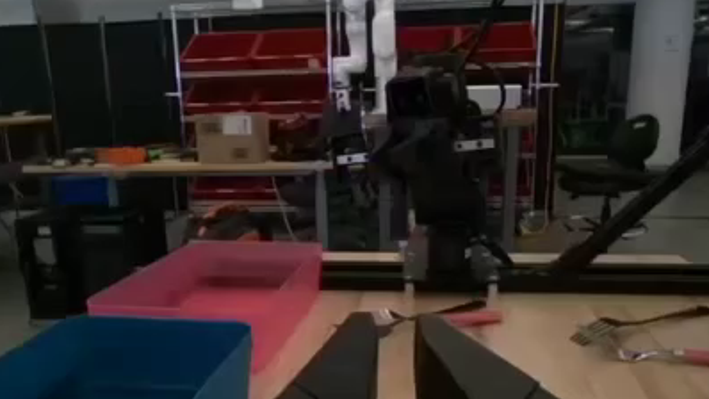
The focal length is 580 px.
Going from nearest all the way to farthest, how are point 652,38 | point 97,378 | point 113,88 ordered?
point 97,378 < point 113,88 < point 652,38

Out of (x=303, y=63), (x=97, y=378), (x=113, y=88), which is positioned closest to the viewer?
(x=97, y=378)

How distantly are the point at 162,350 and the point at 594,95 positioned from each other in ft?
15.209

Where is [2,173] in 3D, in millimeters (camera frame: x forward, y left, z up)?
(3627, 2214, 160)

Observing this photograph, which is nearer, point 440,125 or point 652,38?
point 440,125

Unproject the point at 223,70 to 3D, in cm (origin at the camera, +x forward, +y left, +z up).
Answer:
(369.5, 82.3, 80.5)

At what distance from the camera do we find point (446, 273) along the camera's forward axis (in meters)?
0.744

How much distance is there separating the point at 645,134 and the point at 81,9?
14.311 feet

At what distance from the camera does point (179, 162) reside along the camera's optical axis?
9.460 feet

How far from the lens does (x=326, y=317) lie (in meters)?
0.676

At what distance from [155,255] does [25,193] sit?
4.518ft

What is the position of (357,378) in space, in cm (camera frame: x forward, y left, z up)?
(7.6, 0.0, -2.4)

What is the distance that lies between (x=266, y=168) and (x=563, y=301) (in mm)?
2037

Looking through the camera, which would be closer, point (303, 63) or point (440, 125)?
point (440, 125)

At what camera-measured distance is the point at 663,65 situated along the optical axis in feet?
14.797

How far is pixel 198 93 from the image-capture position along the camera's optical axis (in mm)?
3734

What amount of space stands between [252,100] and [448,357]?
3745 millimetres

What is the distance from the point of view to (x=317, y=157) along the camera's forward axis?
2868 millimetres

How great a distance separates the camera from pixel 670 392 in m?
0.484

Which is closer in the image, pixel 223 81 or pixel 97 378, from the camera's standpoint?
pixel 97 378

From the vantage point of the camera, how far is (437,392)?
0.086m

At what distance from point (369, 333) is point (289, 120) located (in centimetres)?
318.5

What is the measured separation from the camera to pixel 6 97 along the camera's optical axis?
13.653 ft
